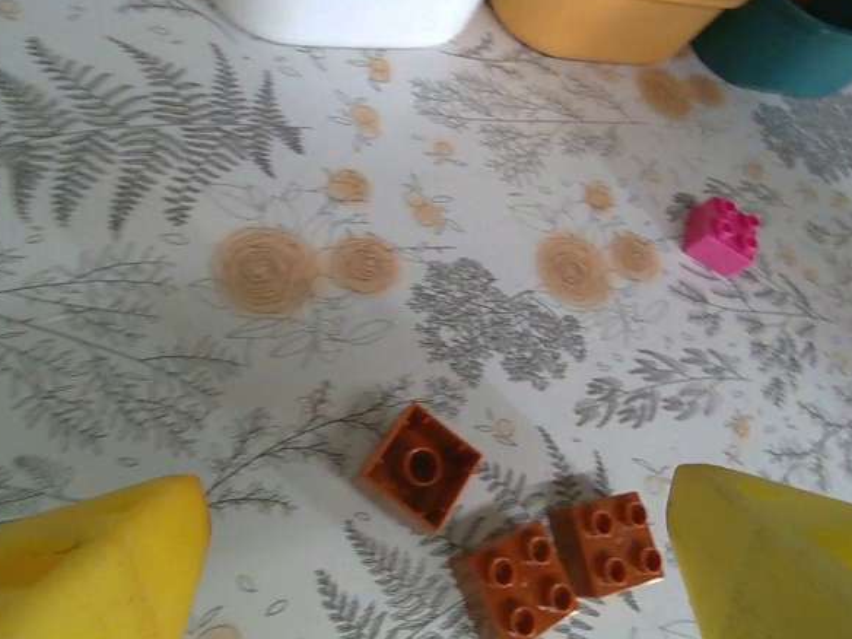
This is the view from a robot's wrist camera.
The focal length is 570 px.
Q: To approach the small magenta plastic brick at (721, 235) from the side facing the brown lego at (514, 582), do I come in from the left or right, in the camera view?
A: left
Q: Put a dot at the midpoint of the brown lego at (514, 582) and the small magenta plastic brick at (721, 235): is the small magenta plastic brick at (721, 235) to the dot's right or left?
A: right
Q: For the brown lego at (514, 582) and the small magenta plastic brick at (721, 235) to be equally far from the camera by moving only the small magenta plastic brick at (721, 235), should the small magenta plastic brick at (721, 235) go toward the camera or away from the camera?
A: toward the camera
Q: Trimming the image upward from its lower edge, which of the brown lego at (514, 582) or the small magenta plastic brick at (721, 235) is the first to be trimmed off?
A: the brown lego
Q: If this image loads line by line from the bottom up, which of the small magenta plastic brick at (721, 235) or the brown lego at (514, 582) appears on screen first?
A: the brown lego
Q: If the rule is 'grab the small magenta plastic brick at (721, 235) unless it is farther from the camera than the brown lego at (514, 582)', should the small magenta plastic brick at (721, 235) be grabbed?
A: no
